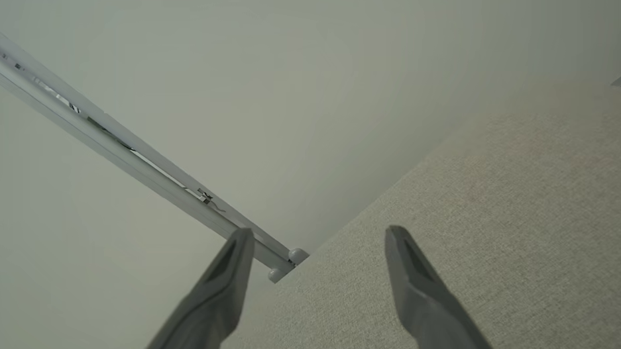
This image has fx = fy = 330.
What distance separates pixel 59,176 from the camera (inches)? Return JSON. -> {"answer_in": 25.5}
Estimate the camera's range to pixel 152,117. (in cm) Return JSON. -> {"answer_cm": 62.9}
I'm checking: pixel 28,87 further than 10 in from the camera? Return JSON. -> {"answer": true}
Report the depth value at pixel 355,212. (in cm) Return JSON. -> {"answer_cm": 75.2}
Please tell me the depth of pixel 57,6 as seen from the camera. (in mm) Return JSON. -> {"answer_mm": 537}
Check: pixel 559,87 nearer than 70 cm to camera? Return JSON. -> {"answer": true}
